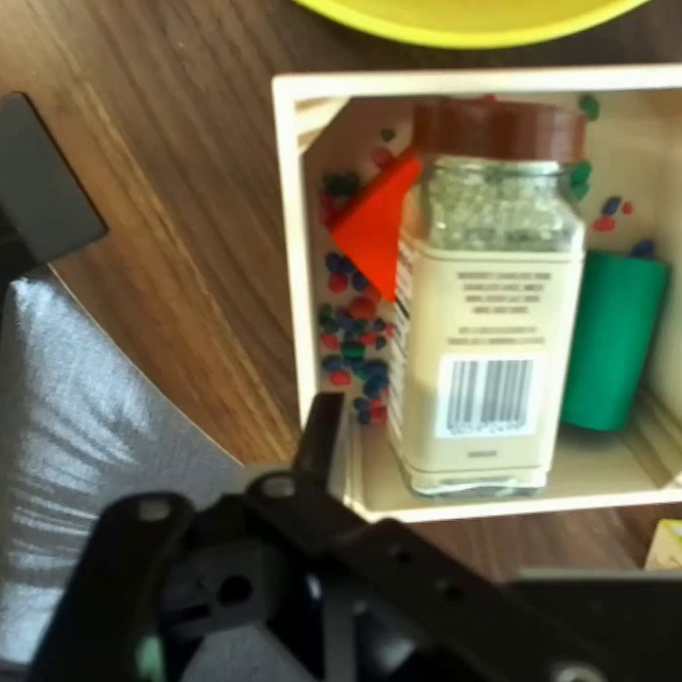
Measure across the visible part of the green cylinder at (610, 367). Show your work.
Actual size ≈ 6.2 cm
Opposite edges: (599, 431), (630, 256)
Size in the image = √((630 - 599)² + (431 - 256)²) = 178 px
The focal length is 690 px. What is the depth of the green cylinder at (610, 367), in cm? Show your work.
Distance = focal length · actual size / size in the image = 690 · 6.2 / 178 = 24.0 cm
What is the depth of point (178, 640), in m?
0.105
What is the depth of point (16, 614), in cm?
109.0
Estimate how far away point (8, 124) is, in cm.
22.1
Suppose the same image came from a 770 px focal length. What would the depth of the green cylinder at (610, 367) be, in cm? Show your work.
Distance = focal length · actual size / size in the image = 770 · 6.2 / 178 = 26.8 cm
